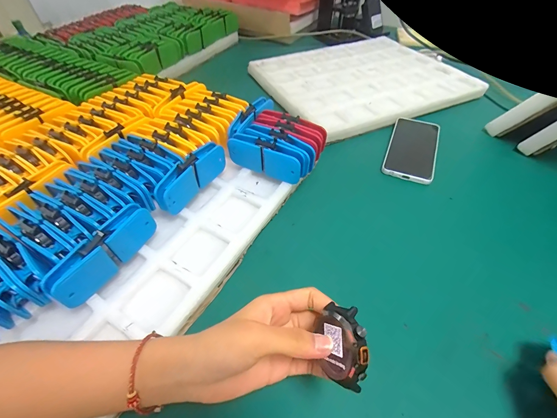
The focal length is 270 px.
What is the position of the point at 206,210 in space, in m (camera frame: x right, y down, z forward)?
(-0.096, 0.002, 0.364)

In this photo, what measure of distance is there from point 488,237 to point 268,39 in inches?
30.98

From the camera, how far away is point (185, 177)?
347 millimetres

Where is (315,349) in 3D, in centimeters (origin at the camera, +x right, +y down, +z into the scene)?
(2.6, 9.8, 19.2)

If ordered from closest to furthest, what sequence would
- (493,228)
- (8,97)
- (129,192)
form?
1. (129,192)
2. (493,228)
3. (8,97)

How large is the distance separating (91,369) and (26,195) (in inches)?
8.99

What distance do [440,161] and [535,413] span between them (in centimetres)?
34.4

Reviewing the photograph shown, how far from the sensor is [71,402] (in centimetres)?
19.0

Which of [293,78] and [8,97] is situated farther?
[293,78]

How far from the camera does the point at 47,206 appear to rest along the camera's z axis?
301 mm

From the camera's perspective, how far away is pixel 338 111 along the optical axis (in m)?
0.54

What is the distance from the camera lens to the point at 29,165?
0.35m

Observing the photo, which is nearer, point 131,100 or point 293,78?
point 131,100

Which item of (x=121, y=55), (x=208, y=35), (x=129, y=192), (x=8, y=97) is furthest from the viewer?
(x=208, y=35)

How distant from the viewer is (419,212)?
41.0 cm

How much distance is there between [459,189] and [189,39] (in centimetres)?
68.9

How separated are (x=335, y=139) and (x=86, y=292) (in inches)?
17.00

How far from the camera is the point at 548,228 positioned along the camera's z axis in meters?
0.38

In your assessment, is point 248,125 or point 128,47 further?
point 128,47

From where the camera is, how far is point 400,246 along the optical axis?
379 millimetres

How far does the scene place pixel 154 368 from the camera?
199 mm

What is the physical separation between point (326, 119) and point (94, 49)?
21.74 inches

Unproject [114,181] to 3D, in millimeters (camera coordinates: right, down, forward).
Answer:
(-202, -33, 338)
